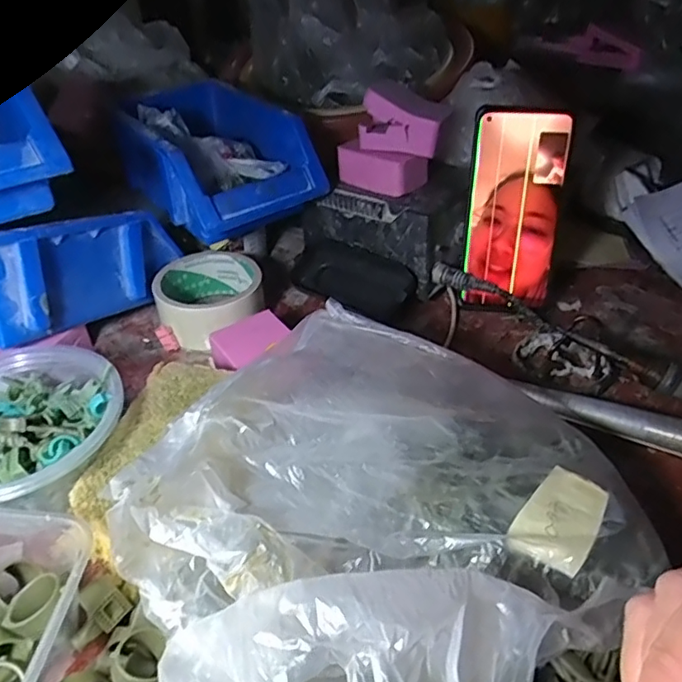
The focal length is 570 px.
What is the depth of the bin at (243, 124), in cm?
49.2
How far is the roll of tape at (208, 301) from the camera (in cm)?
47.4
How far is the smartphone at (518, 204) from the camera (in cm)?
45.1
